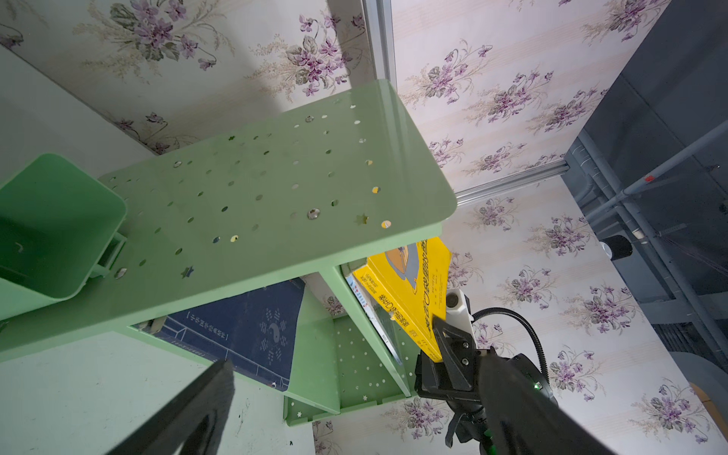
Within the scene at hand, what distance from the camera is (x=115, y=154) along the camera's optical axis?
1.111 feet

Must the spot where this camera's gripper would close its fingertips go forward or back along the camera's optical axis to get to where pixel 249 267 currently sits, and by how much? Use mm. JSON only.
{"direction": "forward", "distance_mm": 68}

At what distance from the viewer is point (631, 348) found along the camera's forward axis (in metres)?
0.672

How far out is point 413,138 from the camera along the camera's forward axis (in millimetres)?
199

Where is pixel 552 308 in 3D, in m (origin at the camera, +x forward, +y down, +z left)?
(0.736, 0.226, -0.558)

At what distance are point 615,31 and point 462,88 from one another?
304mm

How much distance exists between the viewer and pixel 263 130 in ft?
0.891

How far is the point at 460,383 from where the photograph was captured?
0.295 metres

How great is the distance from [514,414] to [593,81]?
0.802m

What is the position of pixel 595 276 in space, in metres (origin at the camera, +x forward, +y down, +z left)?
(0.742, 0.141, -0.689)

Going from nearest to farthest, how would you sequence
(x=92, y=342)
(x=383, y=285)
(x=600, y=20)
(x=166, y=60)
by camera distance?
(x=383, y=285), (x=92, y=342), (x=166, y=60), (x=600, y=20)

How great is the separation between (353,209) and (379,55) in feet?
0.896

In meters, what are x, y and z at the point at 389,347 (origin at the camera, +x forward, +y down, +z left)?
(0.303, 0.137, -0.037)

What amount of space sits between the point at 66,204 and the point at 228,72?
0.267 meters

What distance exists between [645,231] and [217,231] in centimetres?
286.0

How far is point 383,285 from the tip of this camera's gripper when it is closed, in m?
0.100

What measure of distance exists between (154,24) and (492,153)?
76.0cm

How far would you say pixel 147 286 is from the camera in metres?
0.174

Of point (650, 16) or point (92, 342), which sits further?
point (650, 16)

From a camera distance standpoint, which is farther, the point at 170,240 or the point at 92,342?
the point at 92,342

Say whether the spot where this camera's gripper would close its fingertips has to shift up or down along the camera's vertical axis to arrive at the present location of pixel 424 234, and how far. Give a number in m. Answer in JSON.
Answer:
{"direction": "up", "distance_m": 0.046}

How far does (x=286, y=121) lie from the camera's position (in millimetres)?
271

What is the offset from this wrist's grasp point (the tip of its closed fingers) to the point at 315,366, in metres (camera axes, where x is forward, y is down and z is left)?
(0.379, 0.195, 0.080)

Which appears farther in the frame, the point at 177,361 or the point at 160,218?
the point at 177,361

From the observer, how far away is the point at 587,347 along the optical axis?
69.1 centimetres

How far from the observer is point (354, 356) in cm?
59.2

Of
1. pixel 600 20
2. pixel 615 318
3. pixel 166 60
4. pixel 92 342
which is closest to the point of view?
pixel 92 342
